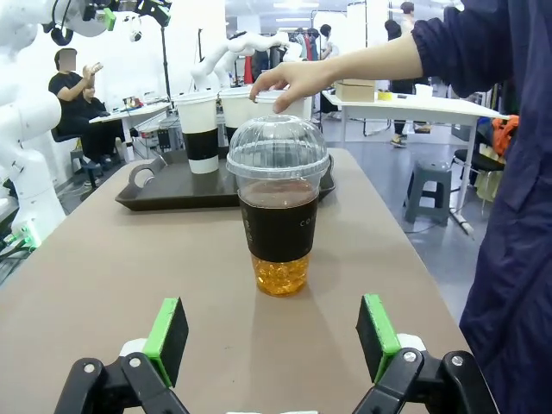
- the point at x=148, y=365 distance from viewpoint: 8.6 centimeters
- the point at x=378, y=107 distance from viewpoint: 156.5 centimeters
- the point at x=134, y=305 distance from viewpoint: 31.3 centimeters
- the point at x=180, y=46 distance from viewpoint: 230.8 centimeters
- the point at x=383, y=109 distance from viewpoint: 159.5 centimeters
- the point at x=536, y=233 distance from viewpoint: 22.8 centimeters
